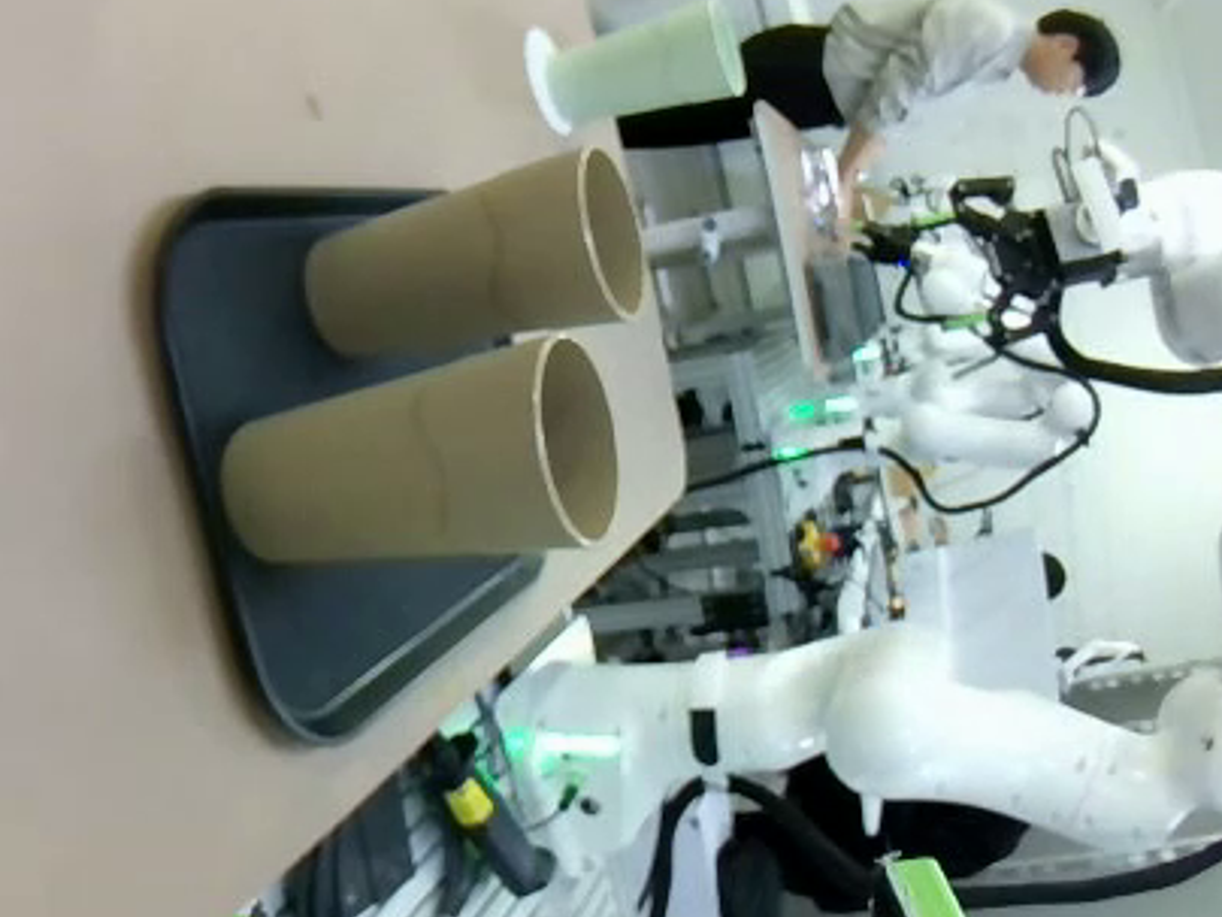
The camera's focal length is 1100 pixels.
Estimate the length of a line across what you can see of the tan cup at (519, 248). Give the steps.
True span ≈ 16.7 cm
Edge pixels: (307, 285), (635, 229)
Apparent span = √((635 − 307)² + (285 − 229)²) = 333 px
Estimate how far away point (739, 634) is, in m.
2.520
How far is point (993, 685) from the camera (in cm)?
229.0
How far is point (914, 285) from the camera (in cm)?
225.8
